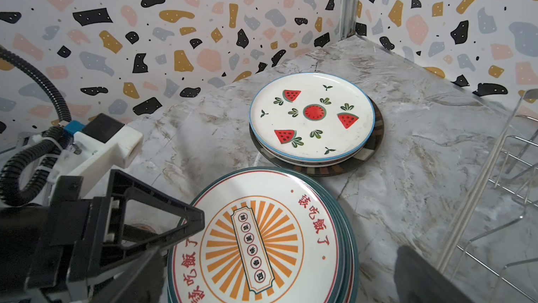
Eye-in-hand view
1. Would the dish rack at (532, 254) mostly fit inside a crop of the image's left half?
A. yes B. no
B. no
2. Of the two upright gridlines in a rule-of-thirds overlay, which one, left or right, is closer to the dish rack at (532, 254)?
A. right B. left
A. right
